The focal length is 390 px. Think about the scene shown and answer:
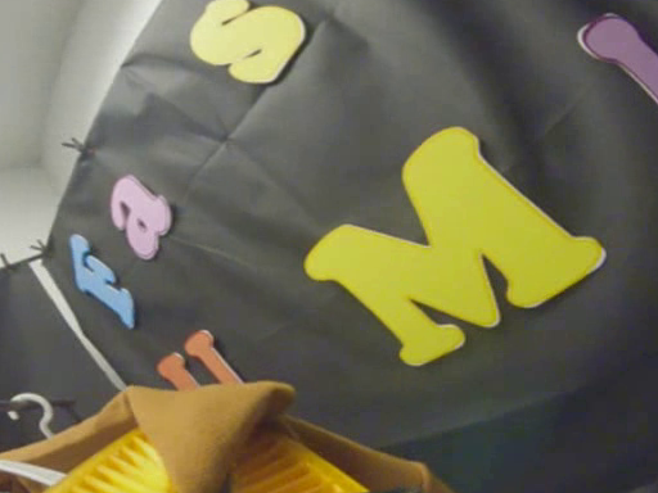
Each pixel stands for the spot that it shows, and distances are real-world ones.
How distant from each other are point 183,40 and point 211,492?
0.658 m

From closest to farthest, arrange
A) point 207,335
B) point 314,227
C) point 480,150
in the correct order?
point 480,150
point 314,227
point 207,335

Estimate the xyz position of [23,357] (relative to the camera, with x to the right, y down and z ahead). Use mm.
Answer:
(-872, 364, 833)

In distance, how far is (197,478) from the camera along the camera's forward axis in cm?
7.7

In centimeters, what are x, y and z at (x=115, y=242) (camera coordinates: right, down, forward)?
(-48.9, -2.0, 80.5)

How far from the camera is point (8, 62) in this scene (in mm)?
862

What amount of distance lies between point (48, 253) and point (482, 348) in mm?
1113

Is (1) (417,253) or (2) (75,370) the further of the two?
(2) (75,370)

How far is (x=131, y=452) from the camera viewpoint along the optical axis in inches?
3.42

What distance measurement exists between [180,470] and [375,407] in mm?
648

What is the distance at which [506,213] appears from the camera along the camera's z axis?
0.409m

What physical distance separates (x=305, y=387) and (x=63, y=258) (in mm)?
769

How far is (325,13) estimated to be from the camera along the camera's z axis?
1.303ft

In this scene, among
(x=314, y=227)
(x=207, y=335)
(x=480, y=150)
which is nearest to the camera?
(x=480, y=150)

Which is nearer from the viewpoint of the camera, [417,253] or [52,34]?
[417,253]

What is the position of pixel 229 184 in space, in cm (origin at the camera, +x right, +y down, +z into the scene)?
(-15.1, -11.2, 59.2)

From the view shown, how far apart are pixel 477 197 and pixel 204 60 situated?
439 mm

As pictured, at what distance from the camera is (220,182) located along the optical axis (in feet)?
1.971

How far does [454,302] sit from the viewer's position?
0.496 meters

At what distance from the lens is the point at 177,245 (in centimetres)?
71.7

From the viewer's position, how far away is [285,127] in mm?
504

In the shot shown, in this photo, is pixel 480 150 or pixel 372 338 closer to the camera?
pixel 480 150

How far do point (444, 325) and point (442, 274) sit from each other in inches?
3.61
